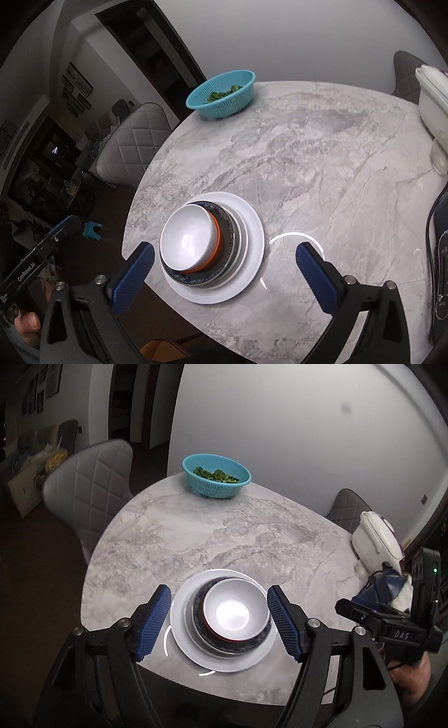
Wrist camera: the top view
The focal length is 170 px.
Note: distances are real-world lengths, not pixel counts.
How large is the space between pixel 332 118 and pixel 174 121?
2.230 meters

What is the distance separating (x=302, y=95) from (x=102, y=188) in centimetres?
331.2

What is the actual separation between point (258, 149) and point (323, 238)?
0.830 ft

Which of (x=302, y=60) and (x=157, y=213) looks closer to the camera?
(x=157, y=213)

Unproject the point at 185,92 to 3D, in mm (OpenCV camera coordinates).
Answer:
(-785, -1996, 2902)

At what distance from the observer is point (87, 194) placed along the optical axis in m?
2.508

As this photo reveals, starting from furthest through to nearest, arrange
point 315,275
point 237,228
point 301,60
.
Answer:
1. point 301,60
2. point 237,228
3. point 315,275

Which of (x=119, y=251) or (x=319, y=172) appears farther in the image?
(x=119, y=251)

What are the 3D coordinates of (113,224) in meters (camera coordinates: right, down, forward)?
(-1.464, 0.399, 1.886)

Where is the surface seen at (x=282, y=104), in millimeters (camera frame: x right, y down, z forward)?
(177, -276, 456)

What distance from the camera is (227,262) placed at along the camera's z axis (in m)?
0.240

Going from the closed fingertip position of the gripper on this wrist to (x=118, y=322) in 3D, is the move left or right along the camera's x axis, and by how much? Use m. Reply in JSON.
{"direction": "left", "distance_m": 0.043}

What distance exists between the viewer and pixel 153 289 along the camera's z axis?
32.3cm

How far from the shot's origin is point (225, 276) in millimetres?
248

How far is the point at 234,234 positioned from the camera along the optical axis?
25.6cm

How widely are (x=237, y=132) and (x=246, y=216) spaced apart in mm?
269

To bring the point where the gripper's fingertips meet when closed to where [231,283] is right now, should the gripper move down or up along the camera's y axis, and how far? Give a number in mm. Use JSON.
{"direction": "down", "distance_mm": 110}

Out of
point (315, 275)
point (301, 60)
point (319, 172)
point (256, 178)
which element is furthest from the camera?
point (301, 60)

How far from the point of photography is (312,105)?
40.5cm

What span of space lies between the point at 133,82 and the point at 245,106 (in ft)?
6.036

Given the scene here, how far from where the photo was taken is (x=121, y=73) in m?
1.321

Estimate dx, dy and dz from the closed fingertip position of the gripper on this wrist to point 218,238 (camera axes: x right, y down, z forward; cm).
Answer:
(-1.1, 2.8, 11.1)

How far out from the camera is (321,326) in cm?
17.3

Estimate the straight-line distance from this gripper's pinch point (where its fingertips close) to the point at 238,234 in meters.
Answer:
0.138

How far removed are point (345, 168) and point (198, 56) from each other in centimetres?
120.9

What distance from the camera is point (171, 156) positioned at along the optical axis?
1.775 ft

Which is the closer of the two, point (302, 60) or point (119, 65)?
point (302, 60)
